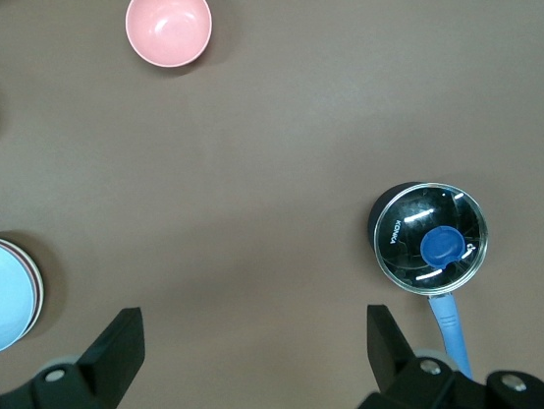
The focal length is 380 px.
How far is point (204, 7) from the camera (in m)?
0.605
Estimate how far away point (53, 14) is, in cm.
64.3
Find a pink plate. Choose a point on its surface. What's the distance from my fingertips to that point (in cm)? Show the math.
Where the fingertips would meet: at (256, 313), depth ~ 16.4 cm
Pink plate: at (168, 15), depth ~ 62.7 cm
Forward = object depth - fingertip depth = 62.7 - 16.4 = 46.3 cm
Right of the fingertips ~ -17.7 cm
Down from the fingertips ~ -32.4 cm
Distance = sqrt(forward**2 + right**2 + down**2) = sqrt(46.3**2 + (-17.7)**2 + (-32.4)**2) = 59.2 cm
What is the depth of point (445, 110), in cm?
63.4
